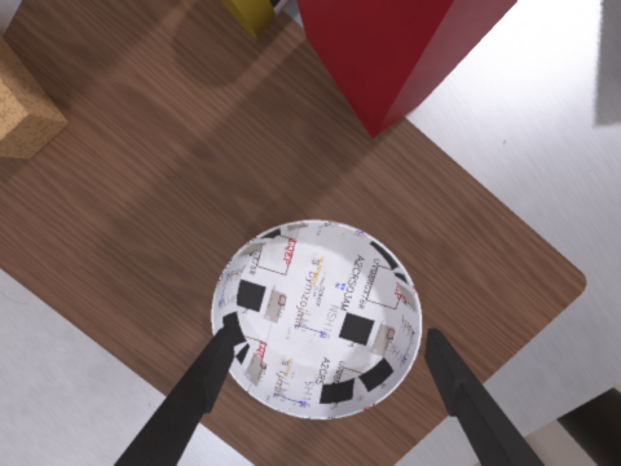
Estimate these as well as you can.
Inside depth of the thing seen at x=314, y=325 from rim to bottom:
2.5 cm
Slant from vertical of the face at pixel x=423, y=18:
0°
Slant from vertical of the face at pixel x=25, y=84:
0°
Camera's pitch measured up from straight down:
11°
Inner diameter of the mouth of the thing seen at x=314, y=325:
12.6 cm
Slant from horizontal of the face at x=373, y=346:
0°
